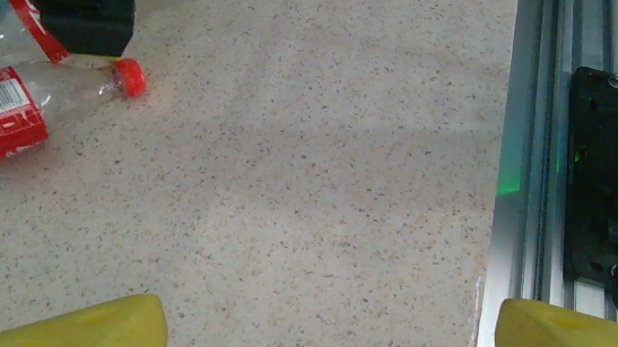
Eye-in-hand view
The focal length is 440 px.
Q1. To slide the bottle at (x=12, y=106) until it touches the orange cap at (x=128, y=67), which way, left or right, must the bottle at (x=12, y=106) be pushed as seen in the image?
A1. Right

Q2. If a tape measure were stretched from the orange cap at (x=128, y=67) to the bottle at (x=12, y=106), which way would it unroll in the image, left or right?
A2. Left

